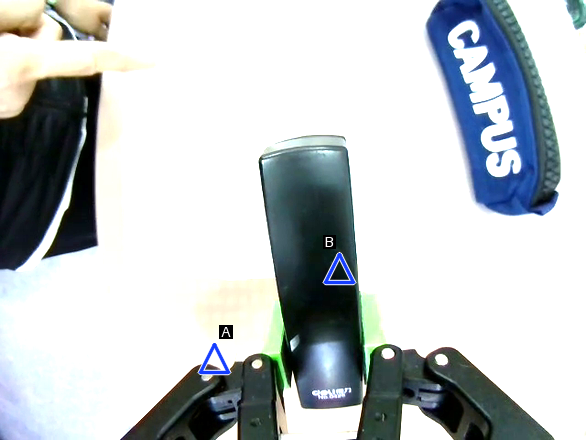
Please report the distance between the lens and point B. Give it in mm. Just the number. 104
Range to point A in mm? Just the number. 292
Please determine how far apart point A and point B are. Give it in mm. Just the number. 237
